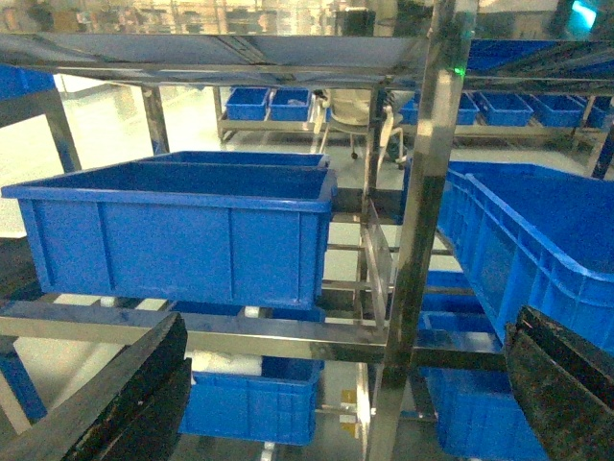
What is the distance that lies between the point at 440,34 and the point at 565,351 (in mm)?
325

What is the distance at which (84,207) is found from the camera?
55.2cm

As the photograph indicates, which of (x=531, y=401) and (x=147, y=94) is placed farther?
(x=147, y=94)

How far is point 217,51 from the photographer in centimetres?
48.5

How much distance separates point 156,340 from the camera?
0.085m

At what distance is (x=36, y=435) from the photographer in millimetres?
62

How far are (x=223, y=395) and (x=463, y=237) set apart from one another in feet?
1.892

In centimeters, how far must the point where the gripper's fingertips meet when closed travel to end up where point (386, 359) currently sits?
46.7

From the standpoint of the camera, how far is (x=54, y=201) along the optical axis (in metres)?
0.553

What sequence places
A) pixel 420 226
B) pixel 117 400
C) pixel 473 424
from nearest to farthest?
1. pixel 117 400
2. pixel 420 226
3. pixel 473 424

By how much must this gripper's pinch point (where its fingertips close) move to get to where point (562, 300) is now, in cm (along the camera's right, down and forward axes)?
(24.1, 3.9, 28.6)

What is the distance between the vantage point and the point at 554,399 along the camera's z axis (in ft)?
0.281

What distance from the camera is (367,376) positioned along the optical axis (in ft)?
3.256

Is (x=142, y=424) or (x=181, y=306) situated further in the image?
(x=181, y=306)

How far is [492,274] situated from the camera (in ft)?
1.871

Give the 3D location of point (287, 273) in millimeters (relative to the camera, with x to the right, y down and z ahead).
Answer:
(-38, 49, 558)

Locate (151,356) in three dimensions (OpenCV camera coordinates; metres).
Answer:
(-0.034, 0.024, 0.080)

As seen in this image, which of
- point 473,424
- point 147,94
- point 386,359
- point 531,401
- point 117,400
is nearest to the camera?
point 117,400

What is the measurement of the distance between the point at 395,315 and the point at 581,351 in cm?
42.5

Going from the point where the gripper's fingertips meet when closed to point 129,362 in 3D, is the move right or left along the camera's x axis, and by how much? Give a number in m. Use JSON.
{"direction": "left", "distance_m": 0.046}

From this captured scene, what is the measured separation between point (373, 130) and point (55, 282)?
0.838 metres

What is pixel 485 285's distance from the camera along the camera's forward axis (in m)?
0.595

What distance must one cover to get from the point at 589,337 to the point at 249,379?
603mm

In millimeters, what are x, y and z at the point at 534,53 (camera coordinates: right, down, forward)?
(277, -233, 481)

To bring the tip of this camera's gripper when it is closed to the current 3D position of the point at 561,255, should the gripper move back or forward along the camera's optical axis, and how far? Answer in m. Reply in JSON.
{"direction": "forward", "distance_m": 0.283}

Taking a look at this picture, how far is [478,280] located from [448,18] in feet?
1.396

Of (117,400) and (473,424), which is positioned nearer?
(117,400)
